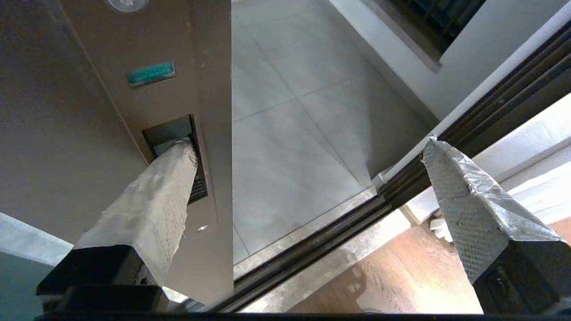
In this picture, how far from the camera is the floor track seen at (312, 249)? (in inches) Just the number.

44.5

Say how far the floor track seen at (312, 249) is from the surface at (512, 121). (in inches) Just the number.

30.0

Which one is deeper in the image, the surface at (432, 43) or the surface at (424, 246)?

surface at (432, 43)

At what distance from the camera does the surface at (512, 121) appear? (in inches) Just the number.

28.5

